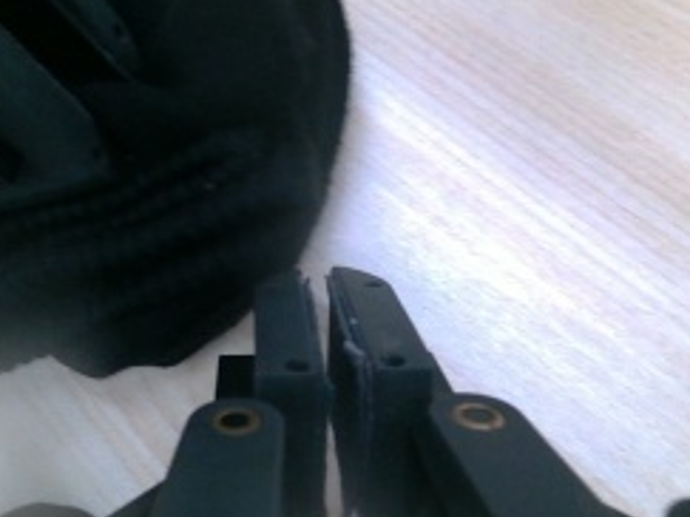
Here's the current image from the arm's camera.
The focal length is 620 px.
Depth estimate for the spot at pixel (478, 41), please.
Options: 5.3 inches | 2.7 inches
5.3 inches
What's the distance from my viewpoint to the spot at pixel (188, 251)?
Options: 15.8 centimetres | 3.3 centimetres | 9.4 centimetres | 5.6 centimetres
9.4 centimetres
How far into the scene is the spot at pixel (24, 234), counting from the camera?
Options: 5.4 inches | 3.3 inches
3.3 inches
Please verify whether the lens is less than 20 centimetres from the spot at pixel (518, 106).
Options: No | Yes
Yes
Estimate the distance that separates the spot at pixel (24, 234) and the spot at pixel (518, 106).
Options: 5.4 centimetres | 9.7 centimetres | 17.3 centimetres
9.7 centimetres
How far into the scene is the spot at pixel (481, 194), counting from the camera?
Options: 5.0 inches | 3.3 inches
5.0 inches
